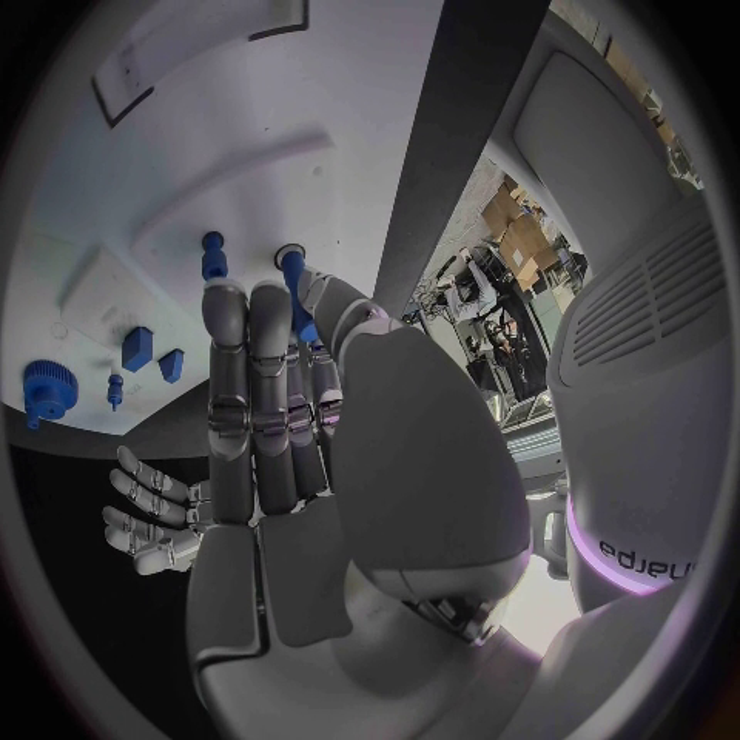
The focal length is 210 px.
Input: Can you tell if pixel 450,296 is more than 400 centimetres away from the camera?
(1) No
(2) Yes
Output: (1) No
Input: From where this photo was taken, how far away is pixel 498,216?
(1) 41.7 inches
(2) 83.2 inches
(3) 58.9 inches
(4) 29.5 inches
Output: (3) 58.9 inches
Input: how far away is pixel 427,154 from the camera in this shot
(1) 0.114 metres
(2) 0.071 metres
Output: (1) 0.114 metres
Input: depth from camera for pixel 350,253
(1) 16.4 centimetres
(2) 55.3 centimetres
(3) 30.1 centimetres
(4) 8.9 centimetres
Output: (1) 16.4 centimetres
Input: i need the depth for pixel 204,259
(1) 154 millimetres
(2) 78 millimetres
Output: (2) 78 millimetres
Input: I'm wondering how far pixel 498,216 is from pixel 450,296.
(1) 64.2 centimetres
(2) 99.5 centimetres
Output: (2) 99.5 centimetres
